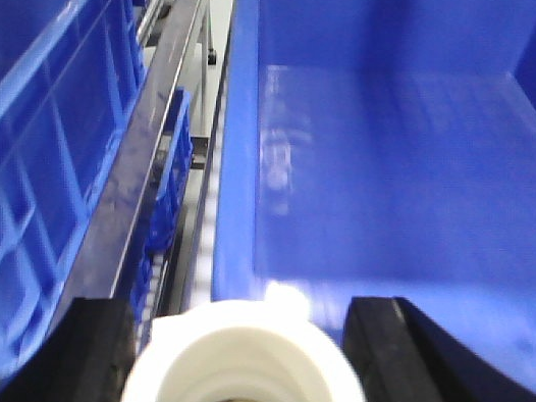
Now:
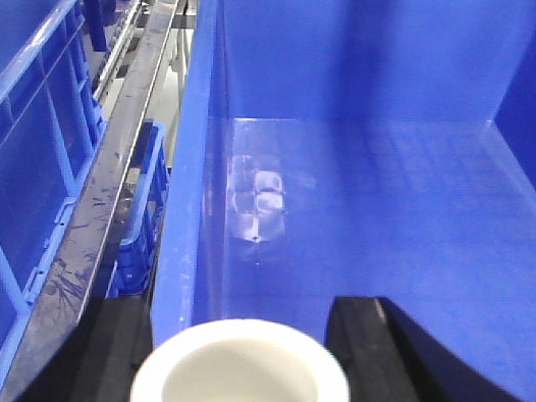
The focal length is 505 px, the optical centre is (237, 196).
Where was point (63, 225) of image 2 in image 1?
[113, 151]
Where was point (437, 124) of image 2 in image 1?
[459, 76]
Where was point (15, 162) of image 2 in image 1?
[79, 81]
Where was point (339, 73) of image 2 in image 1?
[369, 23]
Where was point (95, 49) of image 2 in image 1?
[133, 2]
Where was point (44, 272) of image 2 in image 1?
[98, 188]
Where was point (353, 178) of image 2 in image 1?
[379, 119]
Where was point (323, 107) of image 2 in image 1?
[352, 57]
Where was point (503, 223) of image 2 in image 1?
[520, 161]
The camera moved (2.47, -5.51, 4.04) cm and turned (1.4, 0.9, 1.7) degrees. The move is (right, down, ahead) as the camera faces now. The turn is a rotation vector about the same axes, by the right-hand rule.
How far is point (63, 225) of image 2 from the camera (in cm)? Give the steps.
Match in image 1: (113, 151)
Lens distortion: small
Corrected for the turn = (113, 151) rotated by (-1.4, -0.9, -1.7) degrees = (104, 167)
Parallax in y = 167 − 225 = -58 px
Pixels from centre = 167 − 196 = -29 px
Depth = (focal length × move down − pixels from centre × move ahead) ÷ parallax = (505 × (-5.51) − (-29) × 4.04) ÷ (-58) = (-2782.55 − (-117.16)) ÷ (-58) = -2665.39 ÷ (-58) = 46.0 cm
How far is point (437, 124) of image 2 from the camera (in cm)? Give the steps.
Match in image 1: (459, 76)
Lens distortion: small
Corrected for the turn = (459, 76) rotated by (-1.4, -0.9, -1.7) degrees = (445, 83)
Parallax in y = 83 − 124 = -41 px
Pixels from centre = 83 − 196 = -113 px
Depth = (focal length × move down − pixels from centre × move ahead) ÷ parallax = (505 × (-5.51) − (-113) × 4.04) ÷ (-41) = (-2782.55 − (-456.52)) ÷ (-41) = -2326.03 ÷ (-41) = 56.7 cm
